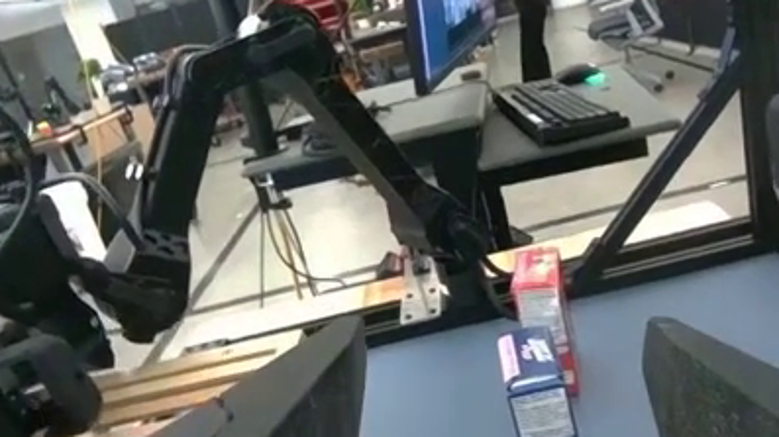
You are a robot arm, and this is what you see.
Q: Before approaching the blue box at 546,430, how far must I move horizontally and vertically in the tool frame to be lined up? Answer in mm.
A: right: 56 mm; down: 220 mm
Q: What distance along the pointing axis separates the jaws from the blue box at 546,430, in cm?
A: 26.7 cm
